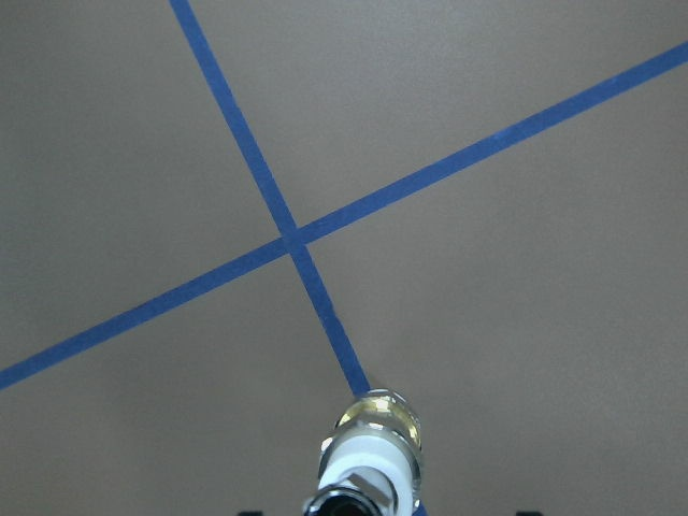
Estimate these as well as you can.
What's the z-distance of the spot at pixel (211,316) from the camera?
The camera is 0.276 meters from the spot at pixel (211,316).
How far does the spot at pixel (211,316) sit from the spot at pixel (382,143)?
I get 0.135 meters.
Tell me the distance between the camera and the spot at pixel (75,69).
Its depth is about 0.292 meters.
